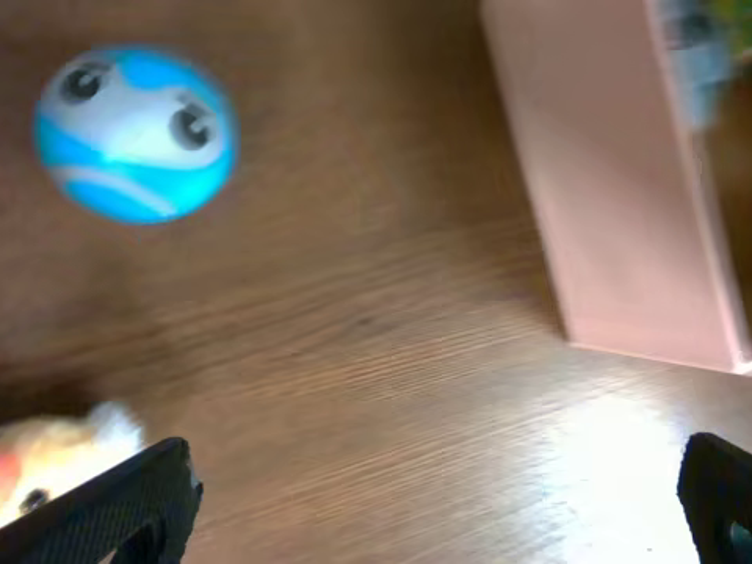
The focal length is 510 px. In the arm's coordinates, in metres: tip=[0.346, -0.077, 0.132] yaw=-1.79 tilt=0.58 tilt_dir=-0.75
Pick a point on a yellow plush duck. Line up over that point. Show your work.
Yellow plush duck: pixel (8, 470)
Going straight down, the gripper lands at: (341, 368)
Gap right in the picture ~ -0.104 m
Gap up in the picture ~ -0.021 m
Picture right, in the arm's axes = (cos(yaw), sin(yaw)) = (cos(-1.79), sin(-1.79)) = (-0.217, -0.976)
Picture up, in the arm's axes = (-sin(yaw), cos(yaw)) = (0.976, -0.217)
Move = gap right * picture right + gap up * picture up = -0.104 * (-0.217, -0.976) + (-0.021) * (0.976, -0.217) = (0.002, 0.106) m
Goal = tip + move = (0.346, -0.077) + (0.002, 0.106) = (0.348, 0.029) m
Distance to move = sqrt(0.002**2 + 0.106**2) = 0.106 m
Lined up already (within 0.02 m)? 0.106 >= 0.02, so no
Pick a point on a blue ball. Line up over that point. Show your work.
Blue ball: pixel (137, 122)
Going straight down, the gripper lands at: (341, 368)
Gap right in the picture ~ -0.071 m
Gap up in the picture ~ 0.084 m
Picture right, in the arm's axes = (cos(yaw), sin(yaw)) = (cos(-1.79), sin(-1.79)) = (-0.217, -0.976)
Picture up, in the arm's axes = (-sin(yaw), cos(yaw)) = (0.976, -0.217)
Move = gap right * picture right + gap up * picture up = -0.071 * (-0.217, -0.976) + 0.084 * (0.976, -0.217) = (0.097, 0.051) m
Goal = tip + move = (0.346, -0.077) + (0.097, 0.051) = (0.443, -0.026) m
Distance to move = sqrt(0.097**2 + 0.051**2) = 0.110 m
Lined up already (within 0.02 m)? 0.110 >= 0.02, so no
